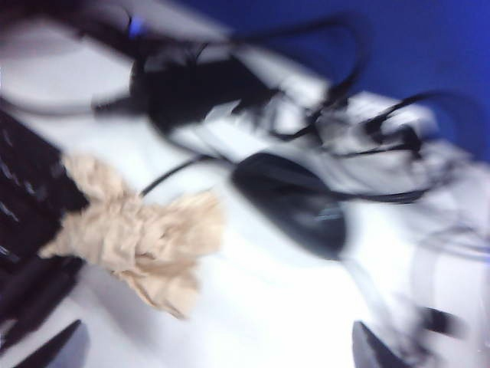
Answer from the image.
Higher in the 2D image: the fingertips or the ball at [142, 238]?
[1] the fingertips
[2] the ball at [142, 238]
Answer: 2
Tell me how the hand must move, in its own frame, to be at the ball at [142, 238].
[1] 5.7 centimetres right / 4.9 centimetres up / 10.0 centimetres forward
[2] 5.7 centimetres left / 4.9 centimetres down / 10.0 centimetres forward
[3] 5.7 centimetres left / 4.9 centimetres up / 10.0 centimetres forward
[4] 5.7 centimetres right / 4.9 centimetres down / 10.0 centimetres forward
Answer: 2
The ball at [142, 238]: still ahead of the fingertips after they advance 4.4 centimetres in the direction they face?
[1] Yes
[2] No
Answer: 1
